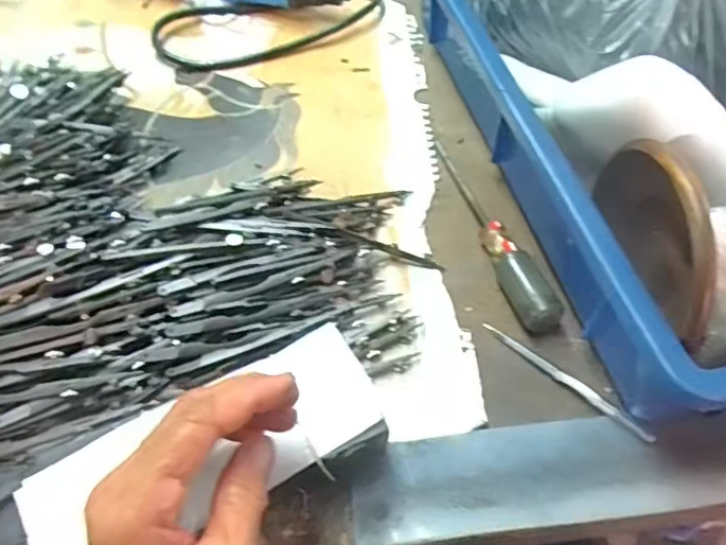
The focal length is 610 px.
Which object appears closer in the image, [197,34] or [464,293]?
[464,293]

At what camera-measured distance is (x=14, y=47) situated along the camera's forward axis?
1.608ft

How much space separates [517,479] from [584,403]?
62 millimetres

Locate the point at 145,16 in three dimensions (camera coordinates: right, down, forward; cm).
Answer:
(-18.7, -22.1, 52.5)

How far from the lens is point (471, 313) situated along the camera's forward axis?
1.236ft

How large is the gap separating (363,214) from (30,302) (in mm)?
202

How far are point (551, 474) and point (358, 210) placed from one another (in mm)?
199

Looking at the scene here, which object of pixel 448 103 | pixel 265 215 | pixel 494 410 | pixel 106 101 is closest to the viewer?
pixel 494 410

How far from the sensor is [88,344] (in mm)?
326

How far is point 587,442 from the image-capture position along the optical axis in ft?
1.074

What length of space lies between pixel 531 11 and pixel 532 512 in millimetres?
312

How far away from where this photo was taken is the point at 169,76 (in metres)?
0.490

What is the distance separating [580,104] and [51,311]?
31.2 centimetres

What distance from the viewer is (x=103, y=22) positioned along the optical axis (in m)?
0.520

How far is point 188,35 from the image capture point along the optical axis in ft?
1.694

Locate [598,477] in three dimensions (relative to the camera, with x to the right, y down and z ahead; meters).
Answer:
(0.124, 0.108, 0.318)

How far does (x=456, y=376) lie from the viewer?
35.1 centimetres

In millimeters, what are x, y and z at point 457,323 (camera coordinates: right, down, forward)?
(58, 32, 371)

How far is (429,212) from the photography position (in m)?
0.420

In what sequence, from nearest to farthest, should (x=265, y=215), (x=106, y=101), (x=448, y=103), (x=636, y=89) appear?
1. (x=636, y=89)
2. (x=265, y=215)
3. (x=106, y=101)
4. (x=448, y=103)

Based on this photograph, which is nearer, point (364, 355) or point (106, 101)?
point (364, 355)

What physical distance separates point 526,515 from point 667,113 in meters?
0.211

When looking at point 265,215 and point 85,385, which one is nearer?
point 85,385
